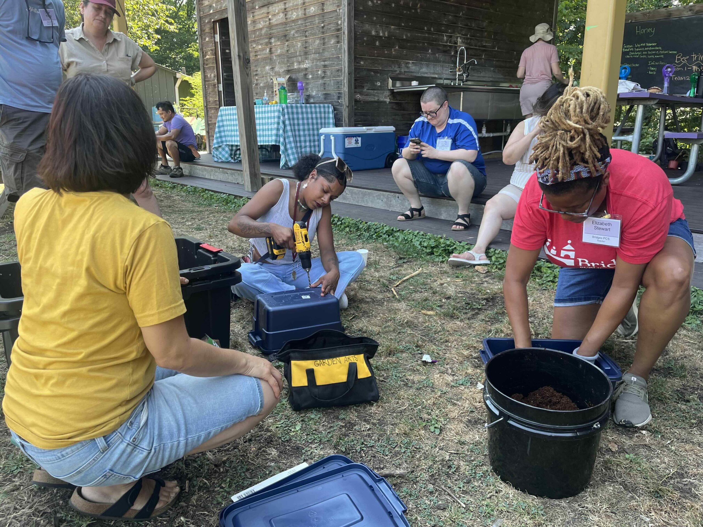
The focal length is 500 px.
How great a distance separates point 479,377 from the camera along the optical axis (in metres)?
2.27

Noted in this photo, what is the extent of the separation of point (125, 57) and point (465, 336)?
126 inches

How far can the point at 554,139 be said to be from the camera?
1.56 m

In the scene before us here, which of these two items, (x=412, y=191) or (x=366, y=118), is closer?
(x=412, y=191)

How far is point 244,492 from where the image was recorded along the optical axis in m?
1.55

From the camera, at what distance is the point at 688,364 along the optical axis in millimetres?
2307

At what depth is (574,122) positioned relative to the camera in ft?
4.99

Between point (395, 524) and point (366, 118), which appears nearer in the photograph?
point (395, 524)

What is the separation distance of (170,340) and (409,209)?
160 inches

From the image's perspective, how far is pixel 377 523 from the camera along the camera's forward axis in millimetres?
1328

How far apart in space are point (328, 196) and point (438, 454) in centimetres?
140

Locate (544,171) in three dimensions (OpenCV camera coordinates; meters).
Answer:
(0.63, -0.30, 1.61)

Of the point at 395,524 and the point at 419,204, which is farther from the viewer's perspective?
the point at 419,204

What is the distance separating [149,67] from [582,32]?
38.3 ft

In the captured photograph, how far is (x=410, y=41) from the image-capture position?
7934 mm

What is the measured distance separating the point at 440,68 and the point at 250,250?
662 cm

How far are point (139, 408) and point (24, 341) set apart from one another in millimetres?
324

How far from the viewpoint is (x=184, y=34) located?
104 ft

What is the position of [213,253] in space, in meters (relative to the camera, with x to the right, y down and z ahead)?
(-0.63, -0.05, 2.27)

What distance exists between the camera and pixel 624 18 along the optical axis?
10.1ft

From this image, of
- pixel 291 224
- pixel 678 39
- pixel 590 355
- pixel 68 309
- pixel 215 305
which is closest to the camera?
pixel 68 309

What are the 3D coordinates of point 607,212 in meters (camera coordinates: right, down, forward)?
(0.92, -0.18, 1.78)

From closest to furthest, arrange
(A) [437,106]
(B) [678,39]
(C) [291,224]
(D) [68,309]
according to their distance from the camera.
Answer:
1. (D) [68,309]
2. (C) [291,224]
3. (A) [437,106]
4. (B) [678,39]
